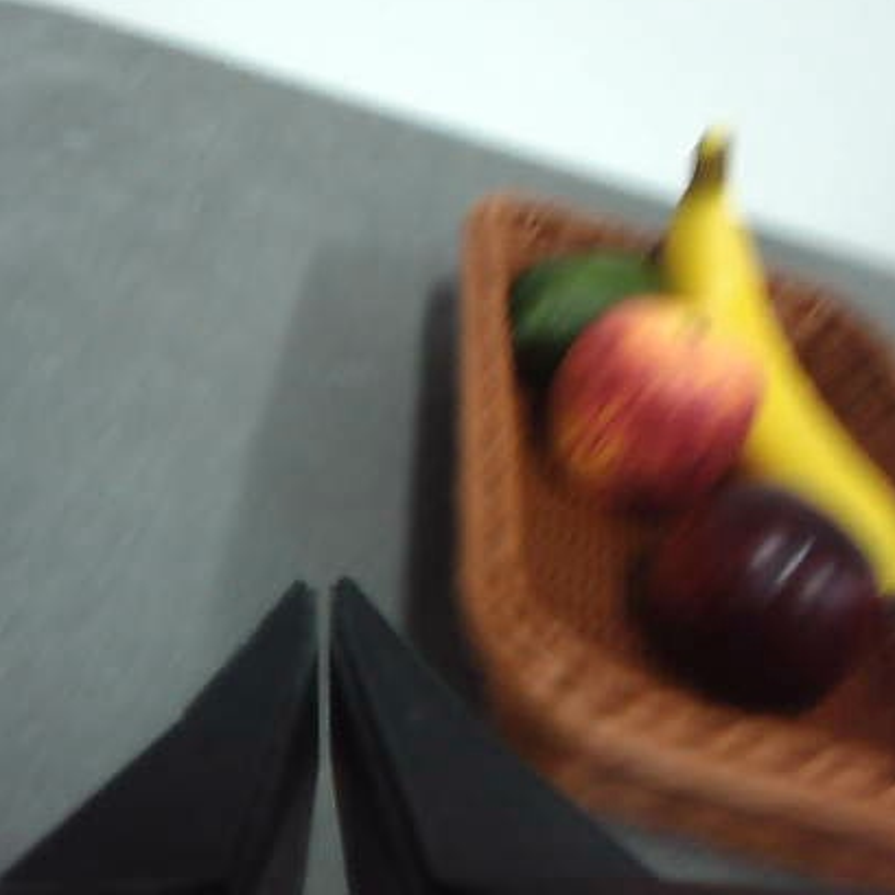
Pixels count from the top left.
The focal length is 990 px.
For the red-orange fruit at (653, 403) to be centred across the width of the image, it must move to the left.
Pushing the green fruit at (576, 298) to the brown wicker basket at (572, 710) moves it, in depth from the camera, closer
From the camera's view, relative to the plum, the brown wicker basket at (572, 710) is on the left.
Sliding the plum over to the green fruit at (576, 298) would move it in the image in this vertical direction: up.
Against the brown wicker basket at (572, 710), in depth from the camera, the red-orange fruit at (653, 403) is farther.
